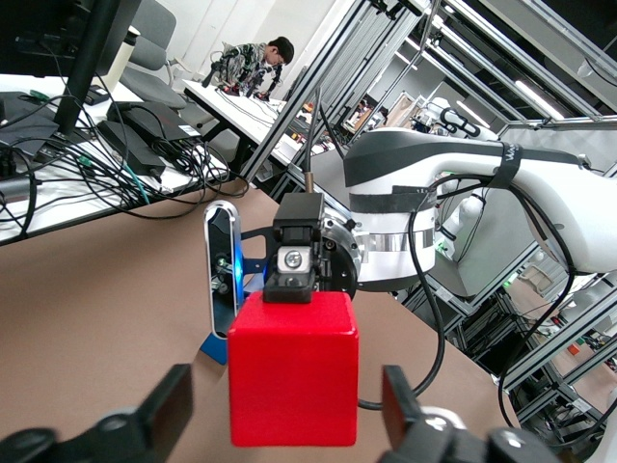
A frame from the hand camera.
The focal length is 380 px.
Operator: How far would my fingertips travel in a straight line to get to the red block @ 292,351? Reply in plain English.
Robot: Right now, the red block @ 292,351 is 0.030 m from the gripper tips.
